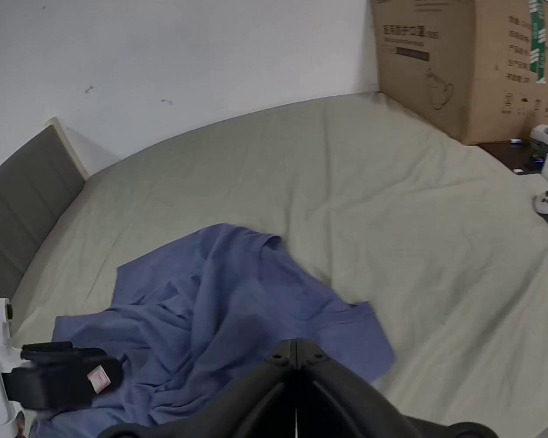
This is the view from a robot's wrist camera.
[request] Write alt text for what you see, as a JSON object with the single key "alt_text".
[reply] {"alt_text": "A crumpled piece of fabric lies on a sheet-covered bed, with a cardboard box near the wall and robot grippers at the edges of the view."}
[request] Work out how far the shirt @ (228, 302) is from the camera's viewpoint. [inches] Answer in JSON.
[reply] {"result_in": 11.7}
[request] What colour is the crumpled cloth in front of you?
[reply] Dusky blue
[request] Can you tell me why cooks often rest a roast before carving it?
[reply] Resting lets the juices settle back through the meat, so less of them run out when it is cut.
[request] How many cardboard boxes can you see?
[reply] One cardboard box
